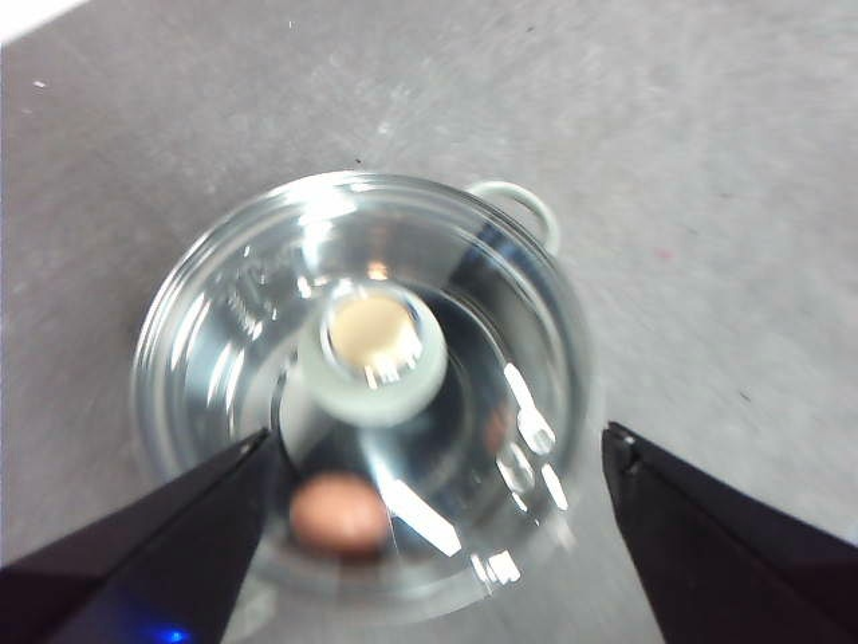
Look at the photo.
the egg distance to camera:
33.5 centimeters.
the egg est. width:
5.4 centimeters.
